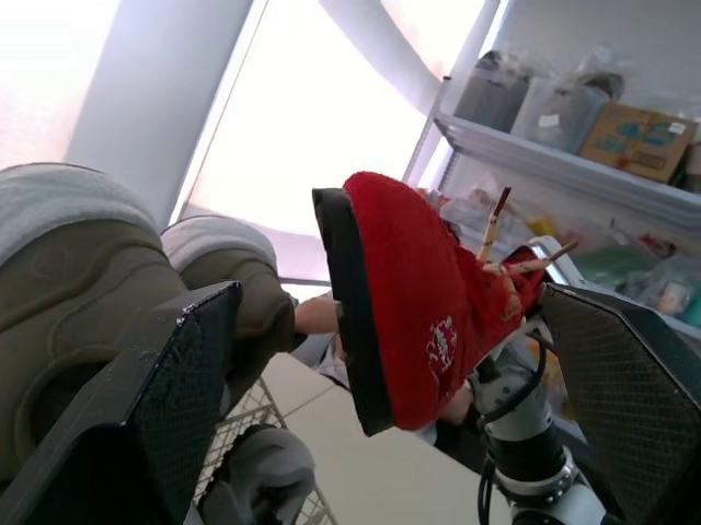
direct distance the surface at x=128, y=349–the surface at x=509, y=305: 15.8 centimeters
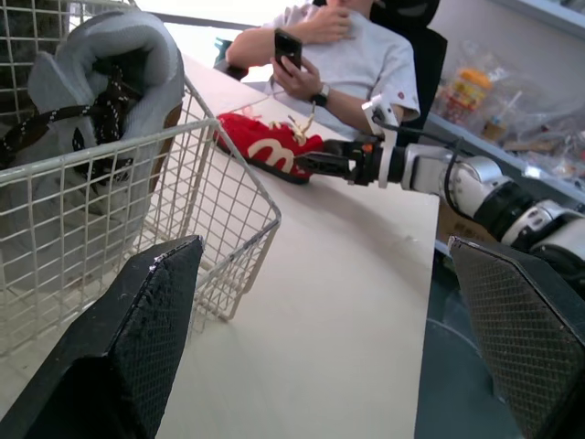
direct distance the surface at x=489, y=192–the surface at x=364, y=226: 15.6 centimeters
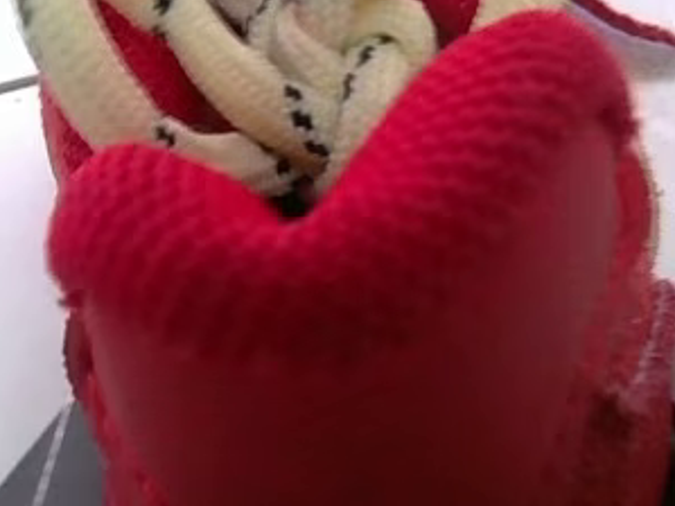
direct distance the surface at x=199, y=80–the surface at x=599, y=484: 4.3 centimeters
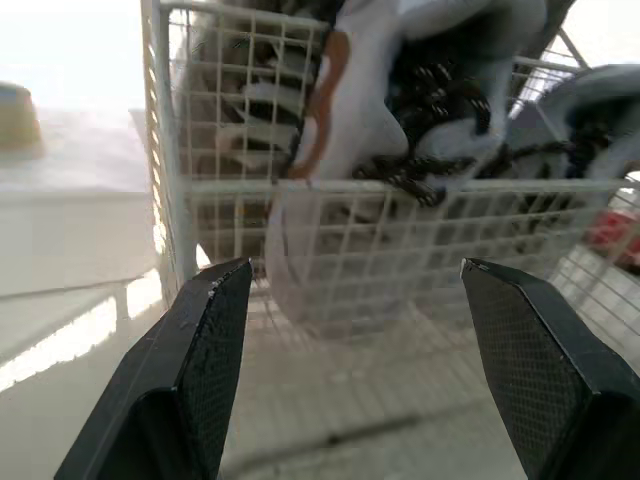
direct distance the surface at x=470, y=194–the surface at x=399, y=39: 6.3 centimeters
